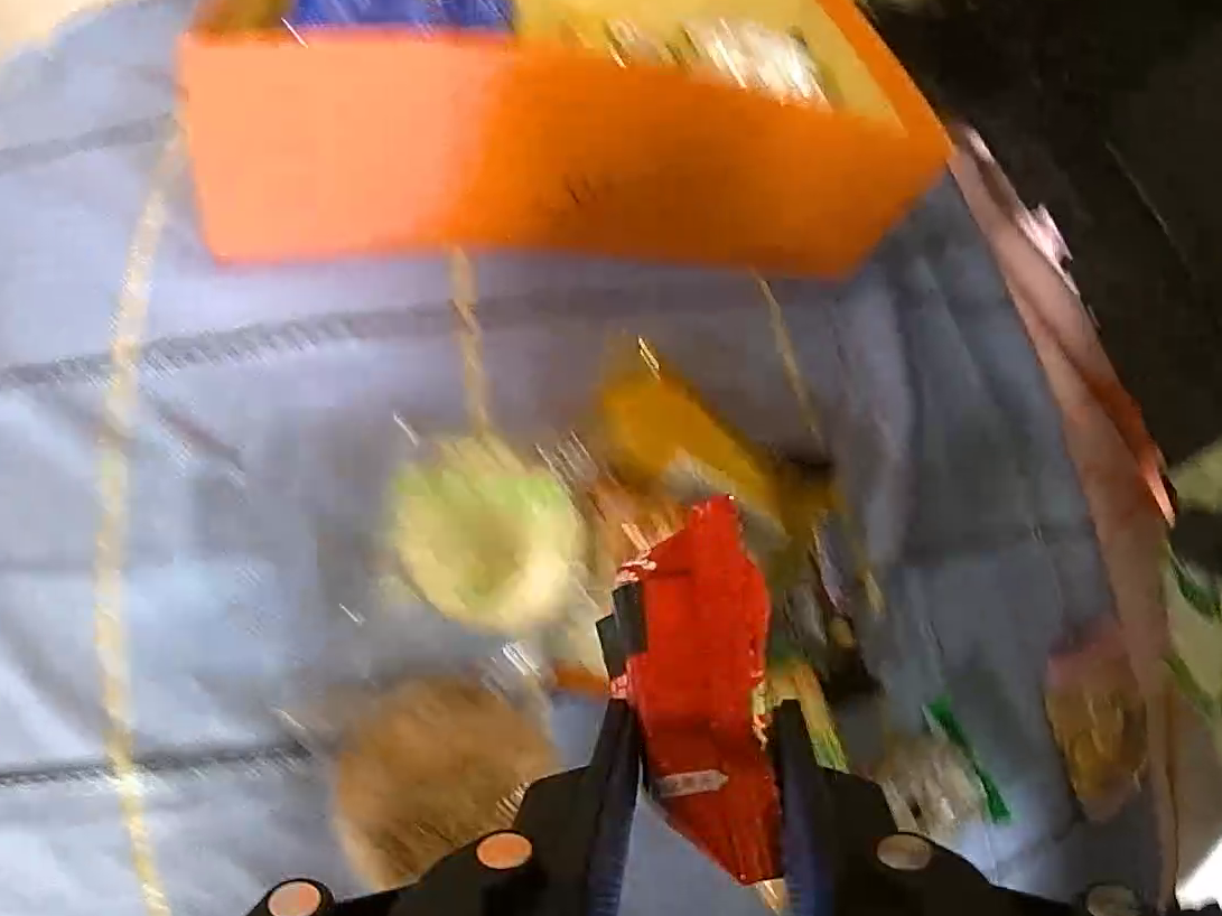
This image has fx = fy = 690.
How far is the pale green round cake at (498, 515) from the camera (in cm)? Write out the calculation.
Physical span: about 6.0 cm
Endpoints: (437, 611), (532, 463)
Span in pixels = sqrt((532 - 437)^2 + (611 - 463)^2) = 176 px
Distance = focal length * physical span / span in pixels = 690 * 6.0 / 176 = 23.5 cm
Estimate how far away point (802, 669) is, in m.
0.26
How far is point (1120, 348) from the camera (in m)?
0.40
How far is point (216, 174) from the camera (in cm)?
18.3
